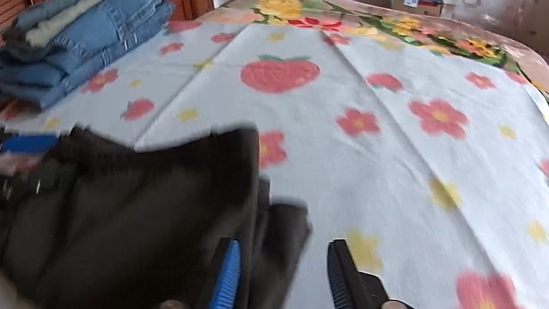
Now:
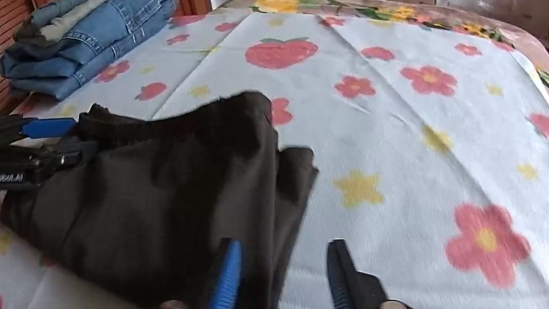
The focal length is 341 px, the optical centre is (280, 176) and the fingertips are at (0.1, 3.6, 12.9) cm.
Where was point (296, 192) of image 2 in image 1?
[285, 260]
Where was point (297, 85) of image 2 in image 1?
[295, 117]
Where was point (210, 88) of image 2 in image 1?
[199, 112]
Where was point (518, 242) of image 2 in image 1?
out of view
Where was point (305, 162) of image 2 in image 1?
[297, 222]
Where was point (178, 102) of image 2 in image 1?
[165, 127]
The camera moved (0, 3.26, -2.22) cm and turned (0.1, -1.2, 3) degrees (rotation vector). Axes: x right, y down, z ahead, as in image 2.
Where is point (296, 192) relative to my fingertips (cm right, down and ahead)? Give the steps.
In image 1: (285, 260)
Lens distortion: small
Corrected for the turn = (285, 260) rotated by (-0.1, 1.2, -3) degrees = (297, 260)
Parallax in y = 260 − 192 = 68 px
Pixels from centre = 260 − 176 = 84 px
Depth = (focal length × move down − pixels from centre × move ahead) ÷ parallax = (341 × 3.26 − 84 × (-2.22)) ÷ 68 = (1111.66 − (-186.48)) ÷ 68 = 1298.14 ÷ 68 = 19.1 cm
Right of the camera = (x − centre x) × depth ÷ focal length = (296 − 280) × 19.1 ÷ 341 = 0.9 cm
Down from the camera = (y − centre y) × depth ÷ focal length = (192 − 176) × 19.1 ÷ 341 = 0.9 cm
Offset = (right, down, depth) − fingertips = (0.9, 0.9, 19.1) − (0.1, 3.6, 12.9) = (0.8, -2.7, 6.2) cm
Between the fingers? no
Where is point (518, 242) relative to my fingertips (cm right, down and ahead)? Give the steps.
In image 1: out of view, so can't triangulate
Depth by eye ≈ 16.1 cm
Right of the camera ≈ 14.0 cm
Down from the camera ≈ 3.8 cm
Offset = (right, down, depth) − fingertips = (14.0, 3.8, 16.1) − (0.1, 3.6, 12.9) = (13.9, 0.2, 3.2) cm
Between the fingers? no
